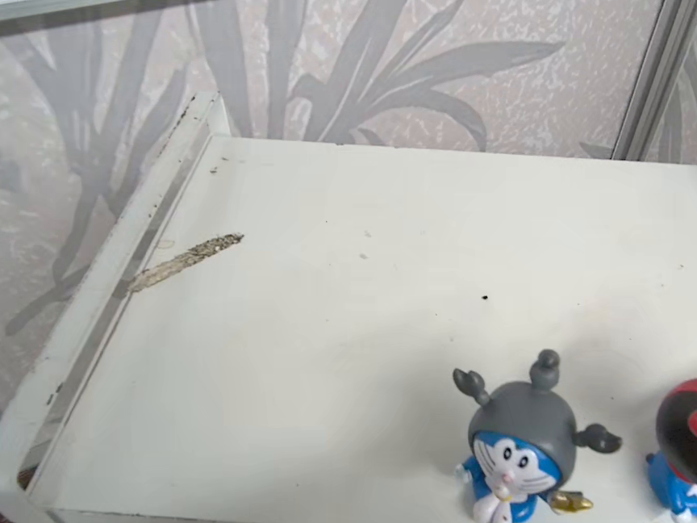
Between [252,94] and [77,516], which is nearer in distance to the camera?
[77,516]

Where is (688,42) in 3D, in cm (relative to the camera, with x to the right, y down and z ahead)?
(40.9, -24.4, 63.5)

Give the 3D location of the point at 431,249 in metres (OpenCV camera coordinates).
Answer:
(0.038, -0.004, 0.241)

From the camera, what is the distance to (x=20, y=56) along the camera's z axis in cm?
40.0

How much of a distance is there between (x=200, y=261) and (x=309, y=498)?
0.12 meters

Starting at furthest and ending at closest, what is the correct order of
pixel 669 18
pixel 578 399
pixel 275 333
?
pixel 669 18, pixel 275 333, pixel 578 399

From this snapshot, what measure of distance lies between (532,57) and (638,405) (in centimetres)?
49.8

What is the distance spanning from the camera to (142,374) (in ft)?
0.66

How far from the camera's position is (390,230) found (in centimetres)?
25.1

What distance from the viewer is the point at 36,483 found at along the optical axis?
175mm

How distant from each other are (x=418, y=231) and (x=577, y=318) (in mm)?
80

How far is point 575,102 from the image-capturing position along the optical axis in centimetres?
66.6

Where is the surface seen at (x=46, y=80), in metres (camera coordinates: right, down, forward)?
(-0.208, -0.116, 0.415)

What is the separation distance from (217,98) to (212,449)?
179mm

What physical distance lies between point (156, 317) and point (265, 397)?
0.195 ft

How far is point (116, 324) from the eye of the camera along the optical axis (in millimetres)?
219

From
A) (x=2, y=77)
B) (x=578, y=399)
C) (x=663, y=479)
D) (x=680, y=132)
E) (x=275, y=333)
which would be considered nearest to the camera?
(x=663, y=479)

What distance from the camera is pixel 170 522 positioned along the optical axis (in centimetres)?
16.5

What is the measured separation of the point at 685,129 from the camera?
2.190 feet

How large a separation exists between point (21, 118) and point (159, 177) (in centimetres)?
24.2

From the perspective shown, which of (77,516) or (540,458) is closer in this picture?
(540,458)

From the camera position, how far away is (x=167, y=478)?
6.79 inches

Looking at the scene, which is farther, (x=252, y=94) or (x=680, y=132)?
(x=680, y=132)
